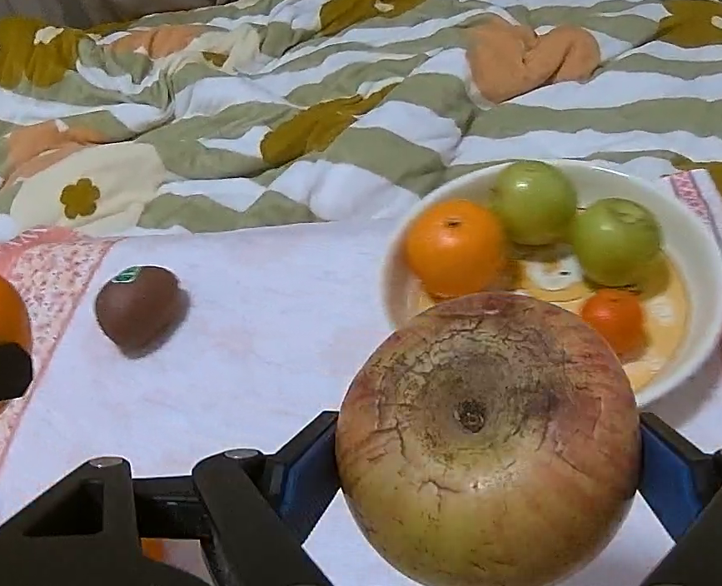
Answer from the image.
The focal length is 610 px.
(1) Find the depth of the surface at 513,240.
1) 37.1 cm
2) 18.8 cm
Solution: 1)
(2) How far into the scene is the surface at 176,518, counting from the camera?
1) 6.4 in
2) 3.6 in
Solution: 2)
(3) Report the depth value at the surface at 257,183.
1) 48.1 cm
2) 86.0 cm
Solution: 2)
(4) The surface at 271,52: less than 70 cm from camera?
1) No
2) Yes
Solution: 1)
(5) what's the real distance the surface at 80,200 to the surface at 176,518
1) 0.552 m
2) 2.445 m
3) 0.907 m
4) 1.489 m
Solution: 3)
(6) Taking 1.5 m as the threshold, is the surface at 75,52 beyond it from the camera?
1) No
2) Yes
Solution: 1)
